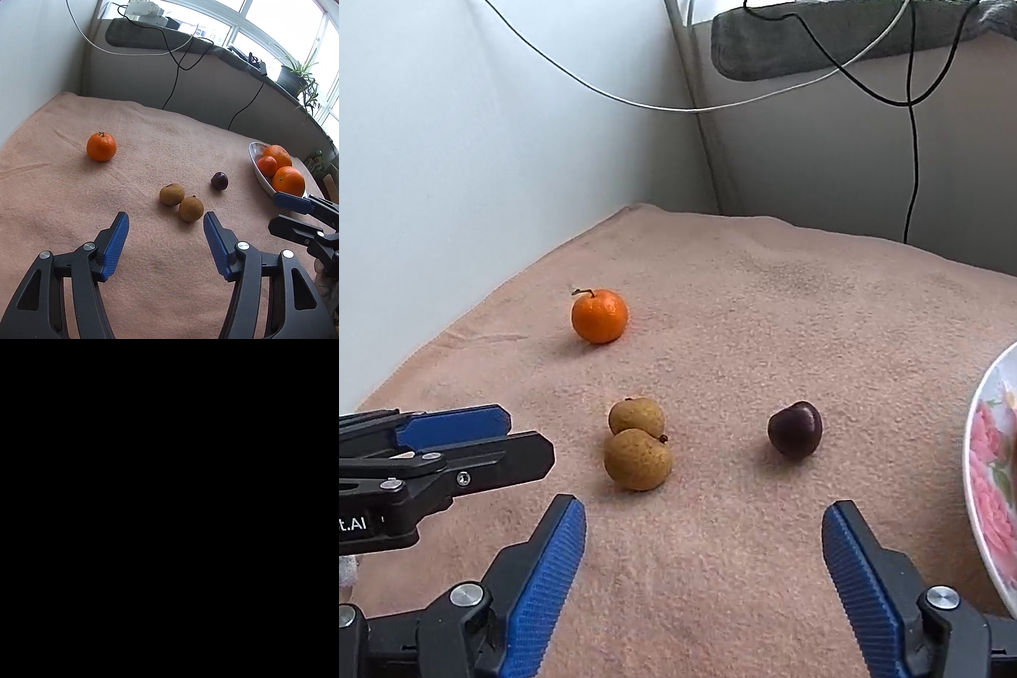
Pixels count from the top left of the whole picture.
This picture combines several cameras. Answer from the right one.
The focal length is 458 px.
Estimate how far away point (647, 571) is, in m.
0.17
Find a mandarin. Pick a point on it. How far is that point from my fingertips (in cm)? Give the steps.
Where the fingertips would meet: pixel (703, 515), depth ≈ 12.9 cm
Mandarin: pixel (600, 316), depth ≈ 28.0 cm
Forward = object depth - fingertip depth = 28.0 - 12.9 = 15.1 cm
Right of the fingertips ≈ -6.3 cm
Down from the fingertips ≈ -8.3 cm
Distance = √(forward² + right² + down²) = √(15.1² + (-6.3)² + (-8.3)²) = 18.3 cm
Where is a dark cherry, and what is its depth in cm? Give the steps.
Pixel: (795, 427)
Edge pixels: (773, 445), (821, 418)
Apparent size = √((821 - 773)² + (445 - 418)²) = 55 px
True size ≈ 2.4 cm
Distance = focal length × true size / apparent size = 458 × 2.4 / 55 = 20.0 cm
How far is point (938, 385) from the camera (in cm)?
20.1
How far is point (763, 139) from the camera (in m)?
0.45
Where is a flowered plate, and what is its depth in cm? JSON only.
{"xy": [993, 433], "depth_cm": 14.8}
